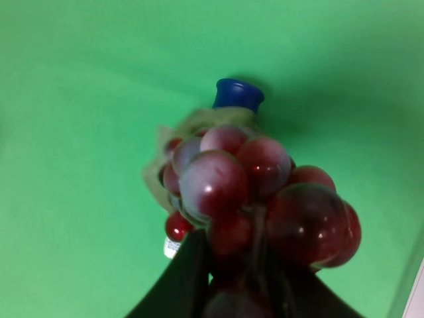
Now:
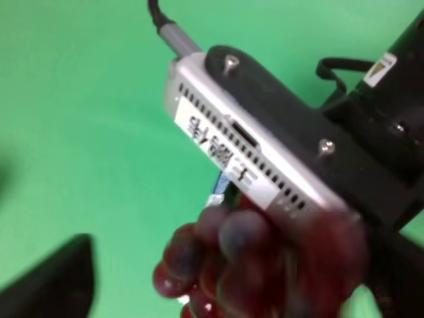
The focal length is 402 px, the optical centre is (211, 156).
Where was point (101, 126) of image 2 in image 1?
[80, 83]
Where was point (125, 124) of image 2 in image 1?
[106, 81]
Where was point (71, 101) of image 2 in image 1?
[47, 57]
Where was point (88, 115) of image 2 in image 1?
[66, 72]
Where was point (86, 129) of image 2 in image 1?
[65, 87]
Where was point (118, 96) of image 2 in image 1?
[97, 50]
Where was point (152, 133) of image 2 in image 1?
[135, 89]
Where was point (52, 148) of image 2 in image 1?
[30, 107]
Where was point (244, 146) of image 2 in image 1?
moved
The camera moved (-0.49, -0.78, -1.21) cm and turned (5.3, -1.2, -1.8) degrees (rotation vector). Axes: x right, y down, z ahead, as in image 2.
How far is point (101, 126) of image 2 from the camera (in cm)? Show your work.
Match in image 1: (80, 83)
Lens distortion: small
Corrected for the turn = (80, 83) rotated by (-5.3, 1.2, 1.8) degrees = (93, 117)
Parallax in y = 117 − 126 = -9 px, too small to triangulate
Estimated depth ≈ 43.2 cm
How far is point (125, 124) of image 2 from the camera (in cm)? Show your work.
Match in image 1: (106, 81)
Lens distortion: small
Corrected for the turn = (106, 81) rotated by (-5.3, 1.2, 1.8) degrees = (118, 116)
Parallax in y = 116 − 124 = -8 px, too small to triangulate
Estimated depth ≈ 43.3 cm
